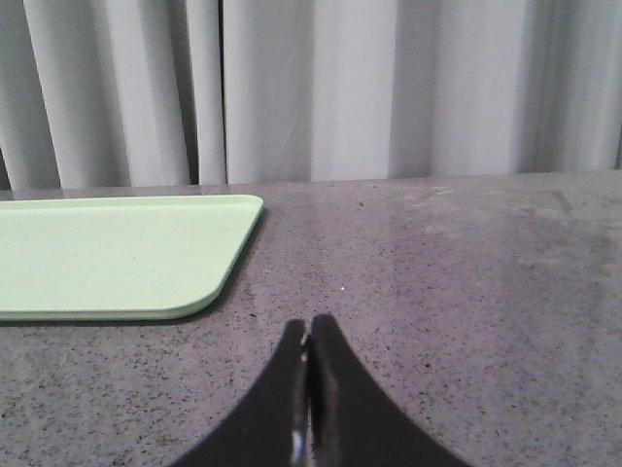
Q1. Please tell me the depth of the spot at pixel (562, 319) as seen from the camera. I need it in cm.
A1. 31 centimetres

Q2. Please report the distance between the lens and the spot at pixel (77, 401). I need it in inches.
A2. 10 inches

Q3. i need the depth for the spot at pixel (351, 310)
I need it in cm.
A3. 34 centimetres

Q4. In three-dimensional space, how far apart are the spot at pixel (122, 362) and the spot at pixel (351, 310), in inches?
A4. 6 inches

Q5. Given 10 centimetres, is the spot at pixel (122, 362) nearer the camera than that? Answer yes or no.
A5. no

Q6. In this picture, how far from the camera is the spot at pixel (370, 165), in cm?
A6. 67 centimetres

